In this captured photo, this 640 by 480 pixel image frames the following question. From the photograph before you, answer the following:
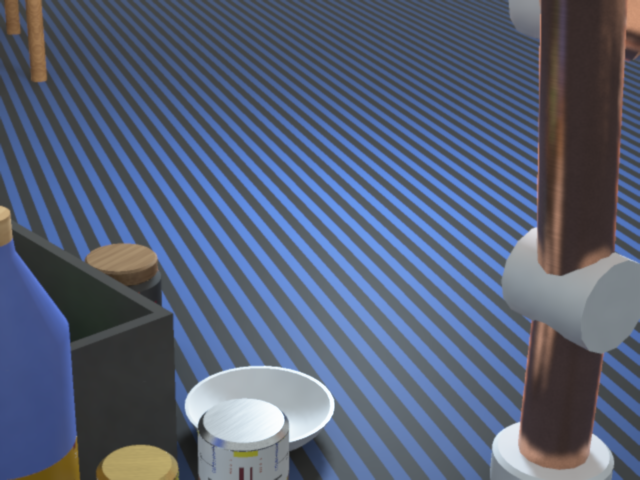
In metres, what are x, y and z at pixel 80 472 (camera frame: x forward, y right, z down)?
(0.843, -0.179, 0.173)

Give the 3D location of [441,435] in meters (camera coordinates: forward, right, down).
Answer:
(1.021, 0.110, 0.177)

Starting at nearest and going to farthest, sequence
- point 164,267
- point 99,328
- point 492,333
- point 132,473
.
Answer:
point 132,473 → point 99,328 → point 492,333 → point 164,267

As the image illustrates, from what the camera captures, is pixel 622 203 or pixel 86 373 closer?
pixel 86 373

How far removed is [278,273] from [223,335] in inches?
6.47

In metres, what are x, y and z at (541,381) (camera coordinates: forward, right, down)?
(0.895, 0.175, 0.112)

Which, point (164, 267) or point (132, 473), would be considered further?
point (164, 267)

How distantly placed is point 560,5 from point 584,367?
288 mm

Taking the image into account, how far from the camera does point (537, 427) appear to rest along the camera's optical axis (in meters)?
0.91

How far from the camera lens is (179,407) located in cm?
105.3

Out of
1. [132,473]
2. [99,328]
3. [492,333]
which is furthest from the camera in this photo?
[492,333]

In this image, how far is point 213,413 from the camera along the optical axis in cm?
81.9

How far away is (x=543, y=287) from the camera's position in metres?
0.86

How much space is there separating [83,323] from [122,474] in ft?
0.80

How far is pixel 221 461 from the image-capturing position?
2.595 feet

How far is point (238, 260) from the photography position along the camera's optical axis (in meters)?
1.36

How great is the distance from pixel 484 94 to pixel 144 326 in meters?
1.32

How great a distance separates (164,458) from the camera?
0.74m

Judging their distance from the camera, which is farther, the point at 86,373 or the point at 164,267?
the point at 164,267

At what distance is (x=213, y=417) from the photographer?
81.4 centimetres

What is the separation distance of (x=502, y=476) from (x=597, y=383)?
0.11 m

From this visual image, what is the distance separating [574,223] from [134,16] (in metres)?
1.91

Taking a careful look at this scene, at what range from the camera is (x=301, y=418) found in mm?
1028
